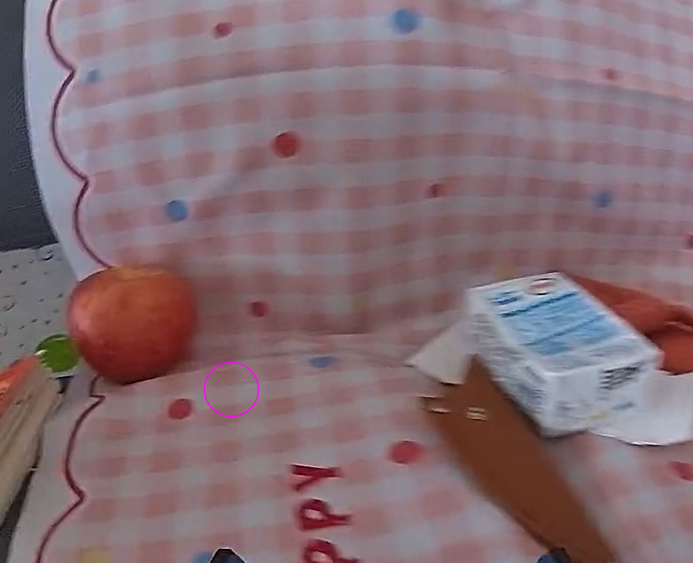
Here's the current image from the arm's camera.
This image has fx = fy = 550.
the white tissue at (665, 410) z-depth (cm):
24.6
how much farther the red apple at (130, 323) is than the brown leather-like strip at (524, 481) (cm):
8.4
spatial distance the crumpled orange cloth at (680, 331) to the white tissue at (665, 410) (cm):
9.8
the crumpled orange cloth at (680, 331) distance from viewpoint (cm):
31.8
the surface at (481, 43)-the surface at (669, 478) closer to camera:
surface at (669, 478)
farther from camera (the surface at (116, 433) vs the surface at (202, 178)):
surface at (202, 178)
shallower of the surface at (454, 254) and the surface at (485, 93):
surface at (485, 93)
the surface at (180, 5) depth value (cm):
28.3
